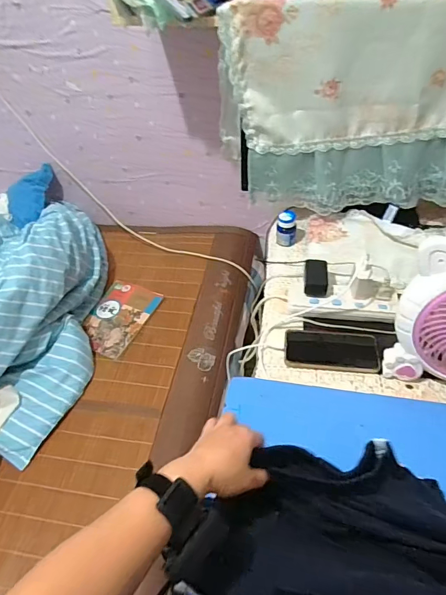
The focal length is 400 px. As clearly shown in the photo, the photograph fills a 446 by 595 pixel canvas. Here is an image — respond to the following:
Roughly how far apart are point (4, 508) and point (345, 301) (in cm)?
83.5

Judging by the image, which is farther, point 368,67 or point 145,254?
point 145,254

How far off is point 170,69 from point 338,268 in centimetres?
71.5

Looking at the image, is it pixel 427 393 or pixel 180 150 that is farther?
pixel 180 150

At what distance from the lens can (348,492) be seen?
476 millimetres

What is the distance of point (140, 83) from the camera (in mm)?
1128

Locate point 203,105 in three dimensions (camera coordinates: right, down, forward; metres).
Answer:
(-0.055, -0.551, 1.157)

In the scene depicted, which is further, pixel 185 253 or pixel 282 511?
pixel 185 253

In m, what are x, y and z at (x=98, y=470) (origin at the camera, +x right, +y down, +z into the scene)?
(-0.283, 0.391, 0.916)

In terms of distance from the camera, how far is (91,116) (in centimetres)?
122.8

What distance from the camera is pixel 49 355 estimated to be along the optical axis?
1050 millimetres

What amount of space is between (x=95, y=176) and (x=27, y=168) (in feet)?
0.774

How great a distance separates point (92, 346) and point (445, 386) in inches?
33.57

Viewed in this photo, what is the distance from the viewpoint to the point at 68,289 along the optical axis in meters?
1.091

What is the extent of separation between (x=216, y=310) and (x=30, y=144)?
0.796 meters

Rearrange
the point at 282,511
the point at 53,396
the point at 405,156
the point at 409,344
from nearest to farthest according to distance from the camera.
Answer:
1. the point at 282,511
2. the point at 409,344
3. the point at 405,156
4. the point at 53,396

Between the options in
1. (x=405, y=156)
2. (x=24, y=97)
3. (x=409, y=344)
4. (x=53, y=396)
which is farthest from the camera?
(x=24, y=97)

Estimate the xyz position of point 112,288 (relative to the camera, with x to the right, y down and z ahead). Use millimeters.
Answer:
(-346, -27, 1262)

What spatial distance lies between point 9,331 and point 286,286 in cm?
66.7

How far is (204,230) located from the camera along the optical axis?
141.9 cm

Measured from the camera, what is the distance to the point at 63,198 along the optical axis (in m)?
1.429

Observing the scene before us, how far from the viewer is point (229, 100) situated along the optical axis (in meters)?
0.774

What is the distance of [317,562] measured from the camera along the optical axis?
0.457m
